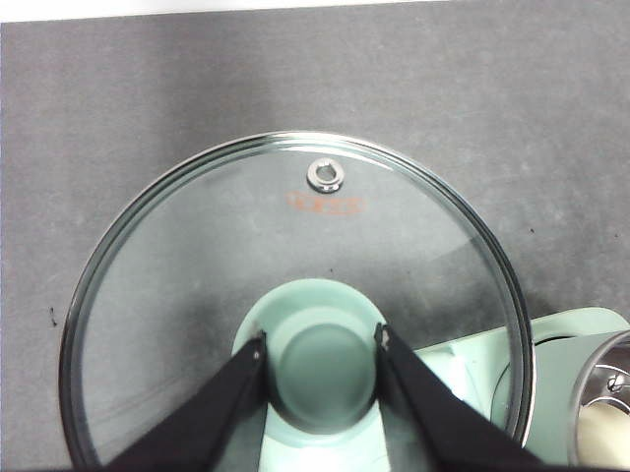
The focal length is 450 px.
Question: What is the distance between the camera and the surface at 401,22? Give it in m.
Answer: Around 0.514 meters.

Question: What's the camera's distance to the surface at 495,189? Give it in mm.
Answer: I'd say 477 millimeters.

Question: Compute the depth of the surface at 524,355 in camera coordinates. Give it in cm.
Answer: 15.5 centimeters or so.

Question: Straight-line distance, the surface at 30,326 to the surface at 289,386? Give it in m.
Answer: Looks like 0.339 meters.

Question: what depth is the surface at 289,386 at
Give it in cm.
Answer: About 10.4 centimeters from the camera.

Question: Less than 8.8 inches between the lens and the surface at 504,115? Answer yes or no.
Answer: No

